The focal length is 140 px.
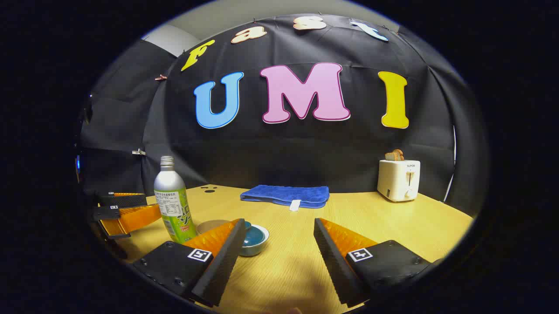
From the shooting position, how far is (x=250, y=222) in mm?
336

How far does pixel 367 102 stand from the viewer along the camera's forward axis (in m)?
0.432

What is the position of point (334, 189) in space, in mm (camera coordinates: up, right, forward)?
(-141, 234, 567)

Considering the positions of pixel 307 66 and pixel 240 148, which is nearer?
pixel 307 66

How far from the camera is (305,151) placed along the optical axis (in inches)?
22.50

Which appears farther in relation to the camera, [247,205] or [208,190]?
[208,190]

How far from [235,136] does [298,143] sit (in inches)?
12.44

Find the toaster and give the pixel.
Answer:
[398,180]

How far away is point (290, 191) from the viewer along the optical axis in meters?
0.573

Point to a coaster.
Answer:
(210, 226)

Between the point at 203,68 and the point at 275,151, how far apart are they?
2.783 feet

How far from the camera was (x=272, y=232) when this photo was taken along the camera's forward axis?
0.924 feet

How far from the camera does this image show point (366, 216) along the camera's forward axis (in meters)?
0.302

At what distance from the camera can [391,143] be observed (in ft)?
1.430

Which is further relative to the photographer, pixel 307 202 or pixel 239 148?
pixel 239 148

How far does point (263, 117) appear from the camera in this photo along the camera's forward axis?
59.3 cm

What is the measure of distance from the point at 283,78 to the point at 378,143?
513 mm

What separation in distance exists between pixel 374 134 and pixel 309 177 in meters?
0.345

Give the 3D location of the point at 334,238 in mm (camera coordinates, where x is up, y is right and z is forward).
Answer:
(-76, 47, 97)

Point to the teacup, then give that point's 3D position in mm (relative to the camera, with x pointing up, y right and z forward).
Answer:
[255, 240], at (-141, -39, 181)
